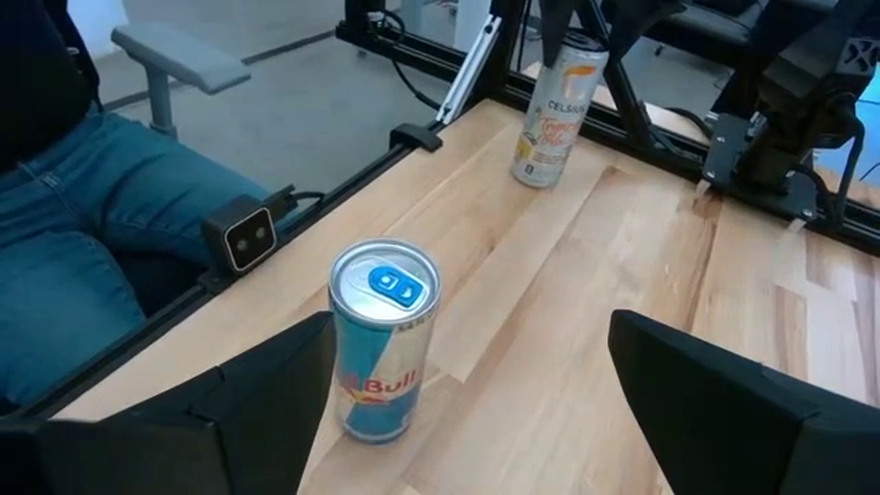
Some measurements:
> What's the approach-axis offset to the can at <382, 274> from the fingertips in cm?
About 10 centimeters
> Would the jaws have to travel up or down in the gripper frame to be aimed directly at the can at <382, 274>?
Down
